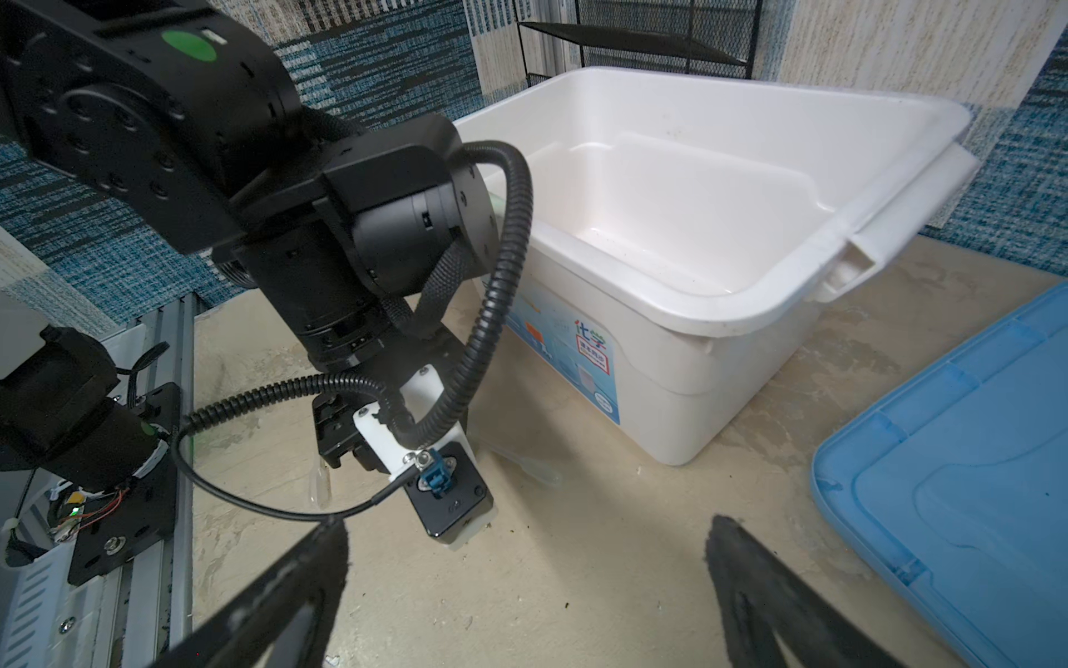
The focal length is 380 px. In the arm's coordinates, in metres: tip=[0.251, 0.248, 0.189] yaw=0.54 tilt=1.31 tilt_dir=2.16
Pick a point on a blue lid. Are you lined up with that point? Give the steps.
Blue lid: pixel (940, 479)
Spot straight below the gripper: below the picture
Offset right in the picture ≈ 0.237 m
Offset up in the picture ≈ 0.079 m
Picture right, in the arm's axes = (cos(yaw), sin(yaw)) = (cos(0.54), sin(0.54)) = (0.858, 0.514)
Picture up, in the arm's axes = (-sin(yaw), cos(yaw)) = (-0.514, 0.858)
Move = offset right · picture right + offset up · picture up = 0.237 · (0.858, 0.514) + 0.079 · (-0.514, 0.858) = (0.163, 0.190) m
Target = tip + move = (0.251, 0.248) + (0.163, 0.190) = (0.414, 0.438) m
Distance to move = √(0.163² + 0.190²) = 0.250 m
Lined up (within 0.02 m)? 0.250 ≥ 0.02, so no
